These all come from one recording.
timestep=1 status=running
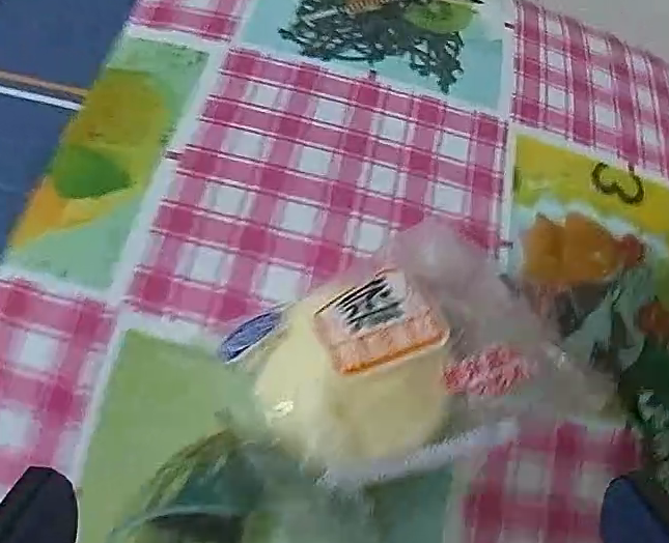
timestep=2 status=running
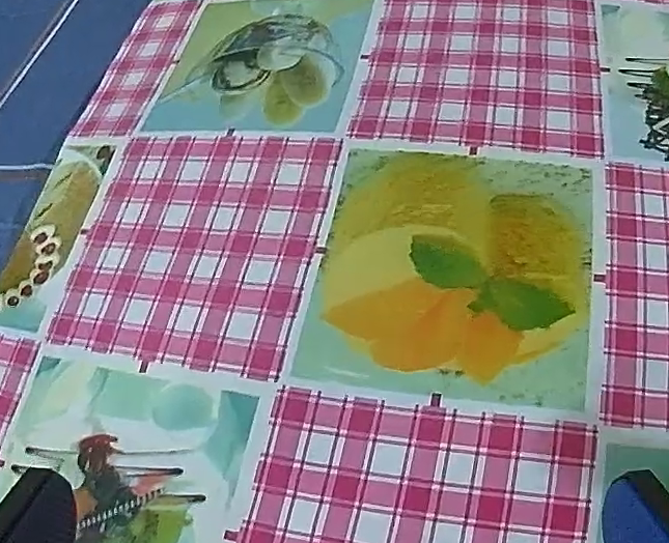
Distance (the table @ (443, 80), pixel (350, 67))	2.1 inches
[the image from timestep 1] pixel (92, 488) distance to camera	6.8 inches
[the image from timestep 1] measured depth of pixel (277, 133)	9.5 inches
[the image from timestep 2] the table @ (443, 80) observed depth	12.3 inches
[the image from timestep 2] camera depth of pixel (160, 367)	10.3 inches
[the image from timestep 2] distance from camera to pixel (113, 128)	13.6 inches
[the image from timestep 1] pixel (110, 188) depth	8.6 inches
